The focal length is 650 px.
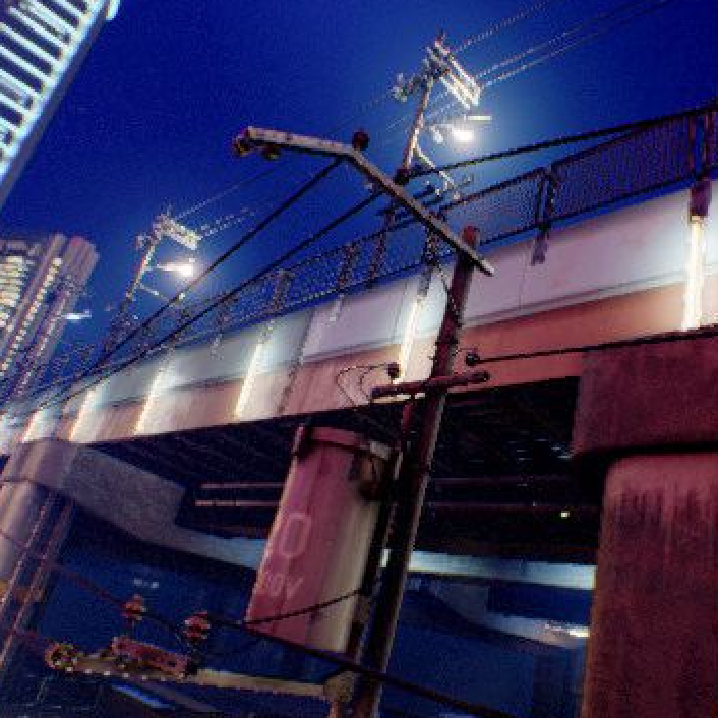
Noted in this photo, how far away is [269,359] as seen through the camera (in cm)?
1487

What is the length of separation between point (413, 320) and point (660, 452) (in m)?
5.85

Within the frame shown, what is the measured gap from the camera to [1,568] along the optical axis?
2012 cm

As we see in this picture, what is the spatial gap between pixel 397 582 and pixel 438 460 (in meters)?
7.79

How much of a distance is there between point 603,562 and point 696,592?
1017 mm

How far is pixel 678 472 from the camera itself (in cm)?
581

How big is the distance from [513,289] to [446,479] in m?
5.21

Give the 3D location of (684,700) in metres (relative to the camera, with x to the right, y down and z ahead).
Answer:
(2.70, 2.84, 4.95)

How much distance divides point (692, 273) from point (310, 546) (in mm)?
5532

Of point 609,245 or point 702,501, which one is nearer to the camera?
point 702,501

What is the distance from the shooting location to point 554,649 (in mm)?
36743

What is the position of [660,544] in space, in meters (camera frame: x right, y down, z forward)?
(2.82, 1.74, 5.66)

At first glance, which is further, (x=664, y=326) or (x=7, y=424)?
(x=7, y=424)

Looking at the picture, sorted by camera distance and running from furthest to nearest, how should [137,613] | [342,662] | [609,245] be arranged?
[609,245]
[137,613]
[342,662]

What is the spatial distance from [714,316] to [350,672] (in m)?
5.46

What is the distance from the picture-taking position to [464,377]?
5.93 meters

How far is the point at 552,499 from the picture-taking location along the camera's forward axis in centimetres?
1171

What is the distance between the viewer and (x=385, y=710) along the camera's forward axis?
46.8 meters

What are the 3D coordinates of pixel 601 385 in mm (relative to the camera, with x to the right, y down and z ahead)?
(2693, 295, 6849)

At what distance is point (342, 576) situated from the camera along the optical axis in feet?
16.3

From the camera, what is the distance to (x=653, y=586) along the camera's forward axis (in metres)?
5.54

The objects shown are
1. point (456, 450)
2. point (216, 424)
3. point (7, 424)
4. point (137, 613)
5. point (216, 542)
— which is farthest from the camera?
point (7, 424)

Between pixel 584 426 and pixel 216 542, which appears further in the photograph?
pixel 216 542
